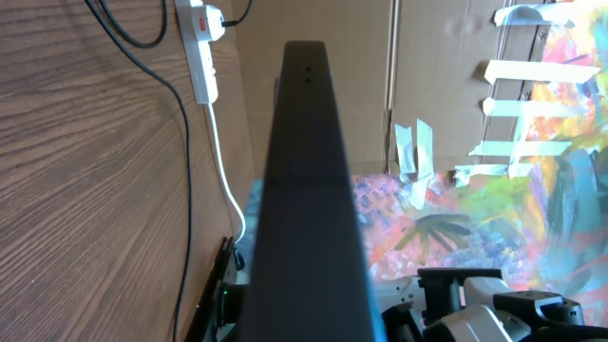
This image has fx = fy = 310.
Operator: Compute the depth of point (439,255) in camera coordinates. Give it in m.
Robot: about 1.222 m
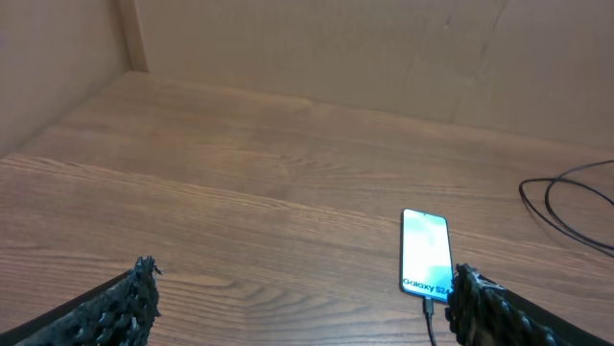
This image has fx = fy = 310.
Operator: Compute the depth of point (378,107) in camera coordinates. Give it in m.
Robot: about 0.813 m
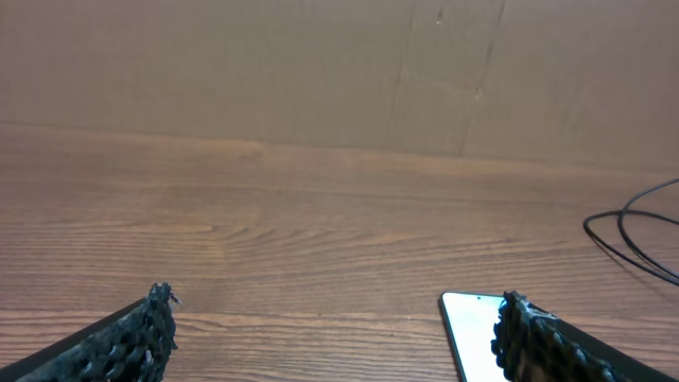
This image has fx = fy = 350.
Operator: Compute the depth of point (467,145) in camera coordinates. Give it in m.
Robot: about 0.652 m
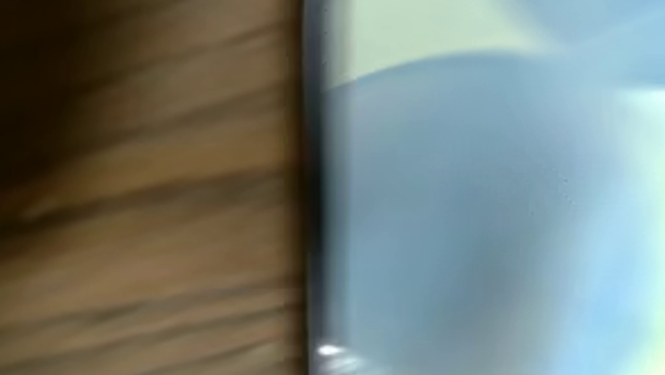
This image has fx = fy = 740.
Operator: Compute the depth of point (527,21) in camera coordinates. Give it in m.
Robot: about 0.096 m
